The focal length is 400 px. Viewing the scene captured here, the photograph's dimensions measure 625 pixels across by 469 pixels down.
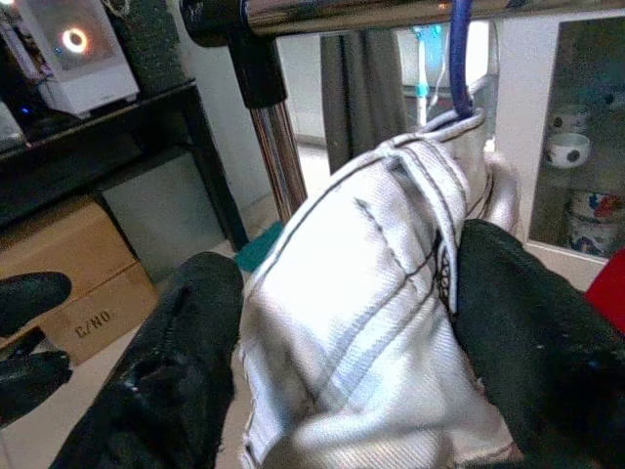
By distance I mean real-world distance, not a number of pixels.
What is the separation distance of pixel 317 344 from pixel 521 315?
0.044 meters

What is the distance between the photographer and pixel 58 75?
1.070m

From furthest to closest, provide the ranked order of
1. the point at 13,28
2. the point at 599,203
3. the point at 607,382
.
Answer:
the point at 13,28
the point at 599,203
the point at 607,382

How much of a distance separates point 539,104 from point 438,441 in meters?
0.583

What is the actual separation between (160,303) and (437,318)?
0.059 m

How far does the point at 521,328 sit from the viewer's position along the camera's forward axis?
67 millimetres

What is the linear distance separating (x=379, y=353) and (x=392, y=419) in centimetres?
1.4

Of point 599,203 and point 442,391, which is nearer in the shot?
point 442,391

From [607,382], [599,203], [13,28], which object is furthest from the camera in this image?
[13,28]

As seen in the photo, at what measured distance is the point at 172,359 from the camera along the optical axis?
63 millimetres

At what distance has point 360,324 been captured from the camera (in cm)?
8.5

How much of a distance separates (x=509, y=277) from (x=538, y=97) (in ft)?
1.872

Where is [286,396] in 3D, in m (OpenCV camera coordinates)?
(-0.007, 0.041, 0.095)

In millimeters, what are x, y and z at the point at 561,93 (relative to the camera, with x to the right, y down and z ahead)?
(345, -191, 545)

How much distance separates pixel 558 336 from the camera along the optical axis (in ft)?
0.203

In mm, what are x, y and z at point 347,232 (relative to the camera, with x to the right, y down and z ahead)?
(7, 1, 88)

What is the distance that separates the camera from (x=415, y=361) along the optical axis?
0.083m

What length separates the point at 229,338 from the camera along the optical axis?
84 mm

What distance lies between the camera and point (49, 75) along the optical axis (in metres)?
1.093

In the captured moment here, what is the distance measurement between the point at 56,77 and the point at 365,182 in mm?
1289

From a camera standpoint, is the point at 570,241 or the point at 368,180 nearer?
the point at 368,180

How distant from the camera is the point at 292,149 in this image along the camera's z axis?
22.3cm
